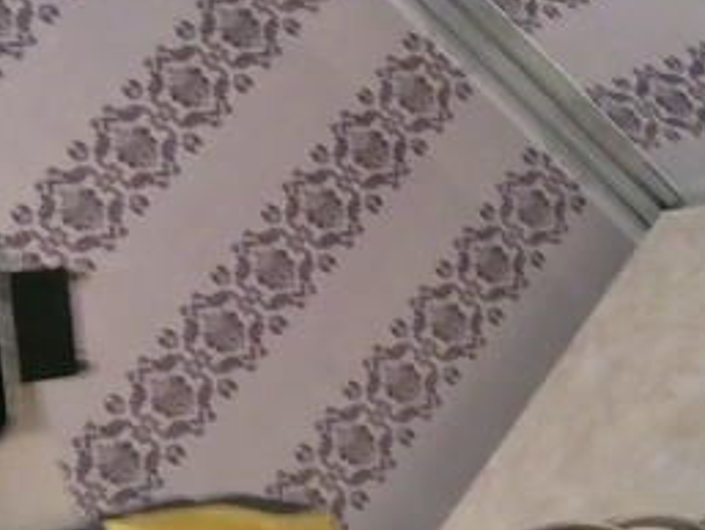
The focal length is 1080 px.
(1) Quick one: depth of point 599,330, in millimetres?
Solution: 803 mm.
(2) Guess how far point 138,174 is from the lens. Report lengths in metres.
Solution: About 0.764 m from the camera.
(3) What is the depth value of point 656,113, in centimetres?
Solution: 82.1 cm.
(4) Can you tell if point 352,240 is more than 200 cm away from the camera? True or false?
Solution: False
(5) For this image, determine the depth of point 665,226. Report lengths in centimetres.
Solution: About 83.5 cm from the camera.
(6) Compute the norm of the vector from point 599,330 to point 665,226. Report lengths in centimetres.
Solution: roughly 10.0 cm
